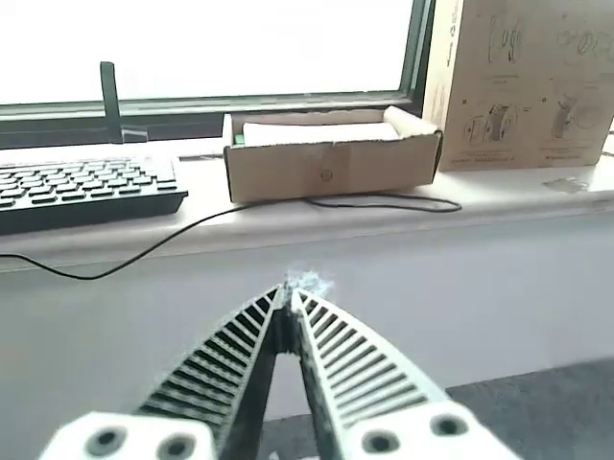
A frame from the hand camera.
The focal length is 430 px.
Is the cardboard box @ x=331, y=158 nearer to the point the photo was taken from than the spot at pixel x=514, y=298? Yes
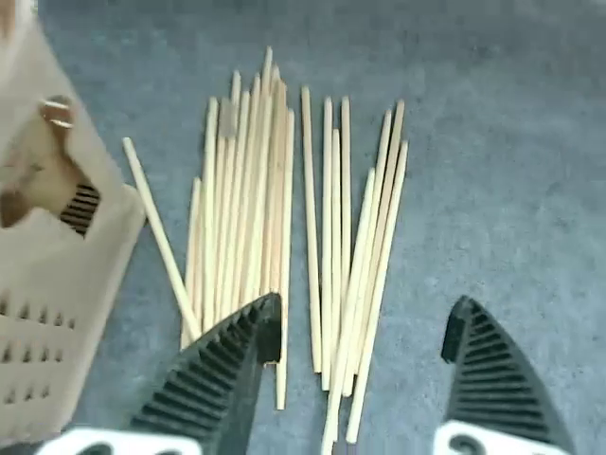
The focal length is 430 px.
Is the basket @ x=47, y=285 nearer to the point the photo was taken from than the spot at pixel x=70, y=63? Yes
